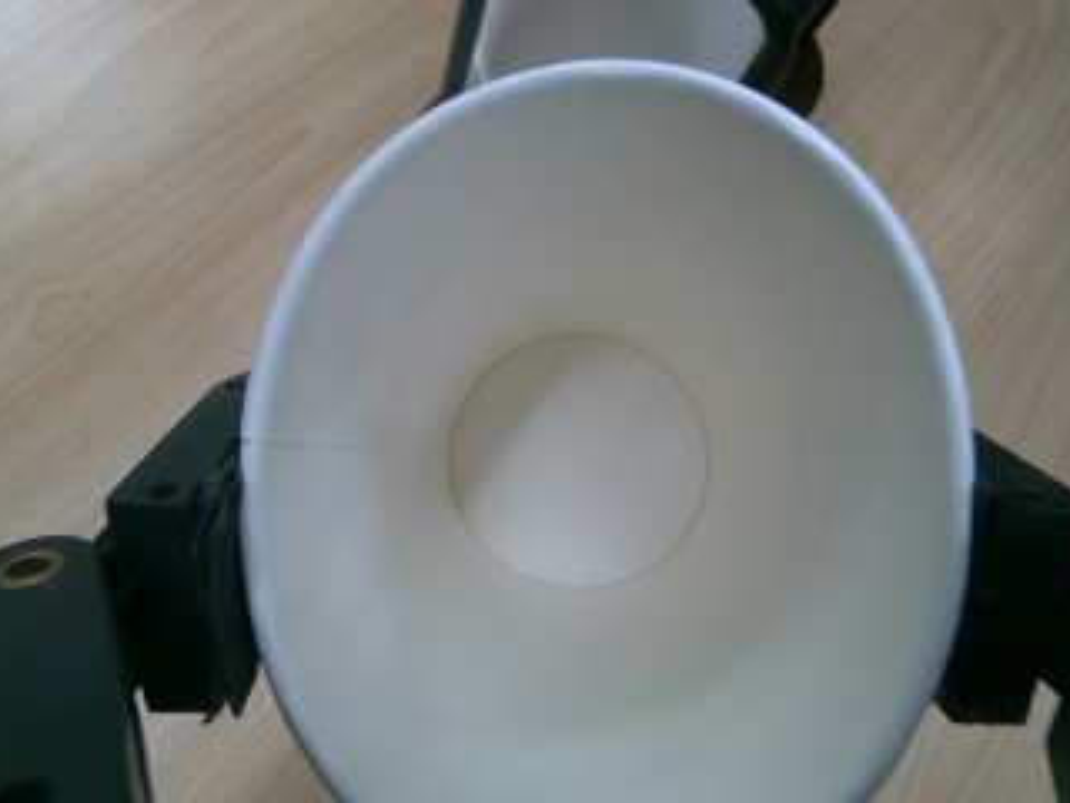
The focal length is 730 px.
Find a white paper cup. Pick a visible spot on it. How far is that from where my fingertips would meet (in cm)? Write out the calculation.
Where the fingertips would meet: at (544, 443), depth ≈ 11.2 cm
White paper cup: at (610, 423), depth ≈ 12.6 cm
Ahead = object depth - fingertip depth = 12.6 - 11.2 = 1.4 cm
Right of the fingertips ≈ 1.3 cm
Down from the fingertips ≈ -0.3 cm
Straight-line distance = sqrt(ahead^2 + right^2 + down^2) = sqrt(1.4^2 + 1.3^2 + (-0.3)^2) = 1.9 cm
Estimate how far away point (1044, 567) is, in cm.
6.8
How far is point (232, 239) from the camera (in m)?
0.232
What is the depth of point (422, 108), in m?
0.266
